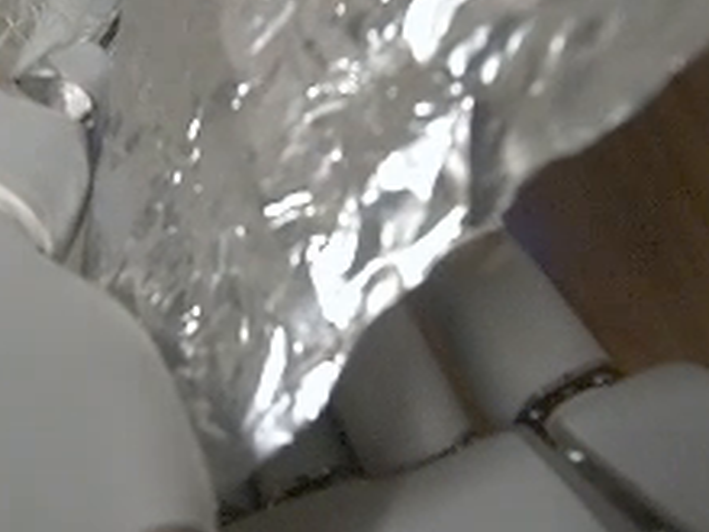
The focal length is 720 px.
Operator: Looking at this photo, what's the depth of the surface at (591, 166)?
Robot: 19.3 cm
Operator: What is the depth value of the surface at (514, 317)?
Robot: 9.8 cm
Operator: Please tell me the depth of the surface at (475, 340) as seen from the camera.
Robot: 9.8 cm
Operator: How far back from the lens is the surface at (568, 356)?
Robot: 9.4 cm
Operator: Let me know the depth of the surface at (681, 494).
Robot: 6.8 cm
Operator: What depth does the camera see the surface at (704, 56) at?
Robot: 18.6 cm
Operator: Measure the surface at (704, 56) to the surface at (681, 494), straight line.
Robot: 14.2 cm
